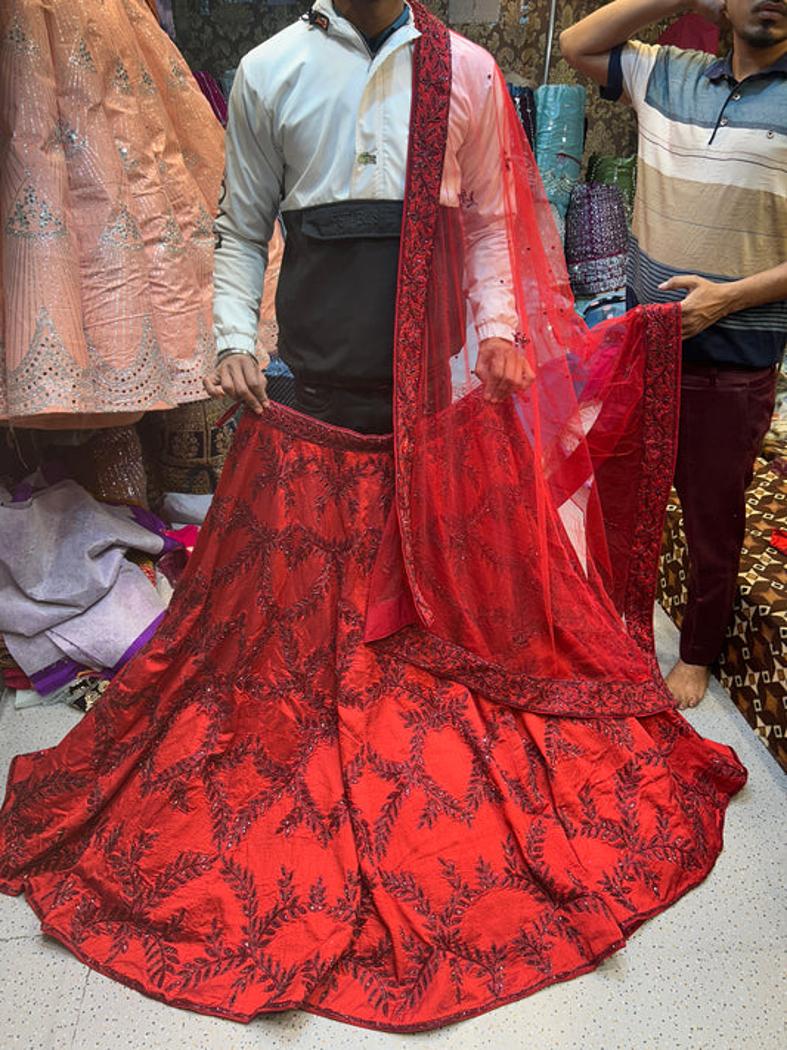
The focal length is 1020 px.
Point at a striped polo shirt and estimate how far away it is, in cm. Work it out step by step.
Position in the image: (709, 186)
Edge pixels: (685, 50), (739, 366)
Size in the image = √((739 - 685)² + (366 - 50)²) = 321 px
True size ≈ 74.2 cm
Depth = focal length · true size / size in the image = 1020 · 74.2 / 321 = 235.8 cm
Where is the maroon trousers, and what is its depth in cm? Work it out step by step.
Position in the image: (716, 492)
Edge pixels: (702, 663), (725, 368)
Size in the image = √((725 - 702)² + (663 - 368)²) = 296 px
True size ≈ 74.7 cm
Depth = focal length · true size / size in the image = 1020 · 74.7 / 296 = 257.4 cm
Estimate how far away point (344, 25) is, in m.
1.945
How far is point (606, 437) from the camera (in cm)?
251.0
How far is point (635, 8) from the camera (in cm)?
235.9
